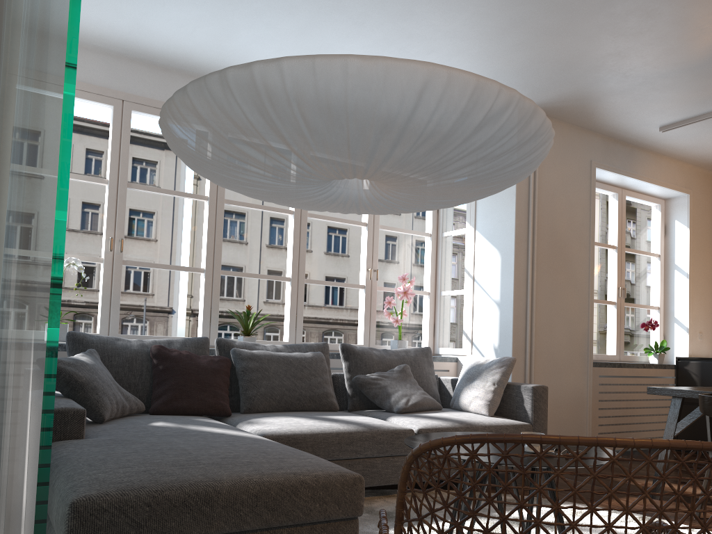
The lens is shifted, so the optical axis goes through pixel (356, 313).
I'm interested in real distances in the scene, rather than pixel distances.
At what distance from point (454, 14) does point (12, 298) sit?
128 inches

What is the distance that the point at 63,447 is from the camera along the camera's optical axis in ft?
7.65

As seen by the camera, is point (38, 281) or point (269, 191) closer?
point (38, 281)

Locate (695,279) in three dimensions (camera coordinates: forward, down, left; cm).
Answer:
(609, -34, -336)

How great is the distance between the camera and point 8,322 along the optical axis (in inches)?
42.4

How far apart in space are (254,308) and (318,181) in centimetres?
5257

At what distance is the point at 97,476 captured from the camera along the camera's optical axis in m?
1.88

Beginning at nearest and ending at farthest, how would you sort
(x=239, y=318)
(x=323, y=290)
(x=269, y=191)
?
(x=269, y=191), (x=239, y=318), (x=323, y=290)

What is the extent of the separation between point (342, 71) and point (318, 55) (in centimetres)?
8

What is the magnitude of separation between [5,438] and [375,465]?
2.61m

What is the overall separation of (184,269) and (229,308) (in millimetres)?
50615

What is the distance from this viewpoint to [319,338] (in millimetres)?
53892

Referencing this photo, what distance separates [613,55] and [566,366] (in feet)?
7.76

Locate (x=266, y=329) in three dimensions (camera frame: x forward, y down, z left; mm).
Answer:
(53946, 1403, 7839)

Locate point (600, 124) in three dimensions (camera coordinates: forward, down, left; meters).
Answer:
(5.13, -1.57, -2.04)

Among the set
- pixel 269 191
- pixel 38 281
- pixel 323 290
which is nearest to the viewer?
pixel 38 281

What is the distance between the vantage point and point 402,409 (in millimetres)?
3964

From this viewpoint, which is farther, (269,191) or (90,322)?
(90,322)

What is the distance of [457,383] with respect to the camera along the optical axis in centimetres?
445

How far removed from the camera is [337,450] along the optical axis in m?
3.23

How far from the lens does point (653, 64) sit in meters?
4.05

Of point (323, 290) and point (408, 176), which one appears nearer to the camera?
point (408, 176)

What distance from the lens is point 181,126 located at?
203cm
